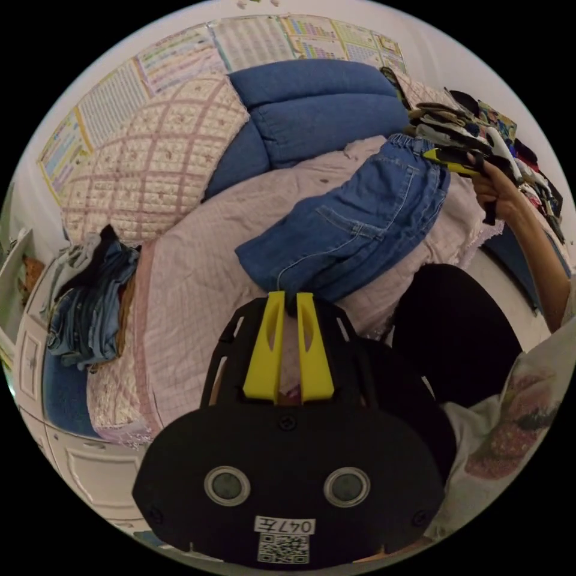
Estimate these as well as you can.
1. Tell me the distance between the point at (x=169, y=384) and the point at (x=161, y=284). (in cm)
56.9 centimeters
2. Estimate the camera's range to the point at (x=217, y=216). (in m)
0.988 meters
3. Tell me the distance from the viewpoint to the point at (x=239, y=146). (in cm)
100.4 centimeters
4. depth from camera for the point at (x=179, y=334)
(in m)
0.566 meters
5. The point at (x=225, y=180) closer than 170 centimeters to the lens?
yes
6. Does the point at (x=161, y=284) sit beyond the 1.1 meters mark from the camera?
no
